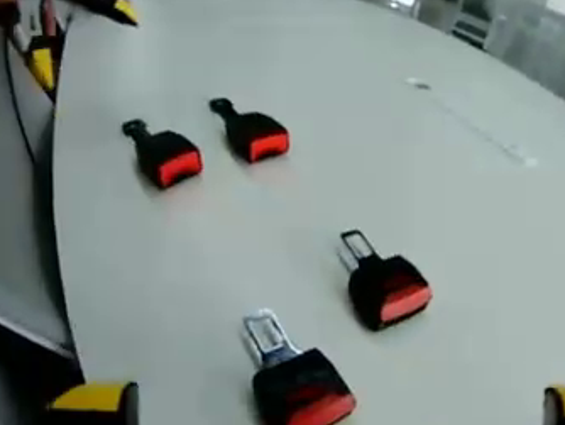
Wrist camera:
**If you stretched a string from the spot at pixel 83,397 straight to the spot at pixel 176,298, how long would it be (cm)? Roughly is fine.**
They're about 17 cm apart.

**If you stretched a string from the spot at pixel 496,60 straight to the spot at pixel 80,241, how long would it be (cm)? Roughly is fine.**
They're about 118 cm apart.

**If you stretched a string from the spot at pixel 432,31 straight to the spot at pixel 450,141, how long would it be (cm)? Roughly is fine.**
They're about 84 cm apart.

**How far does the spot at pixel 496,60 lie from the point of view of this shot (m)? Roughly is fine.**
The spot at pixel 496,60 sits about 0.92 m away.

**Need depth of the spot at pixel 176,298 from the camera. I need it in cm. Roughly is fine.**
It's 25 cm away.

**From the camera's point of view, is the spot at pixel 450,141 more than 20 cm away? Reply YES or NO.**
YES

